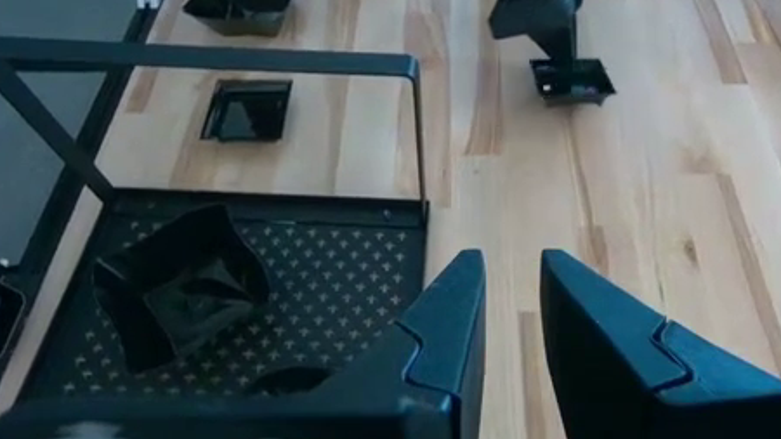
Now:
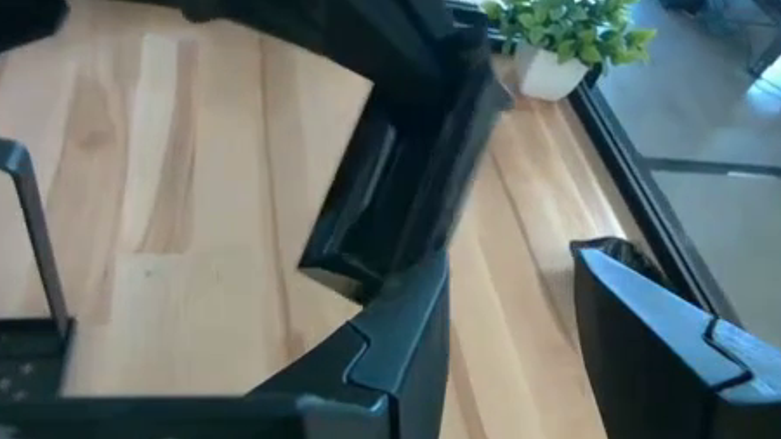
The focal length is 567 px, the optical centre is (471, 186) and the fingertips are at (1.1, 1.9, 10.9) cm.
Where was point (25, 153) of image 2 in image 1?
[416, 63]
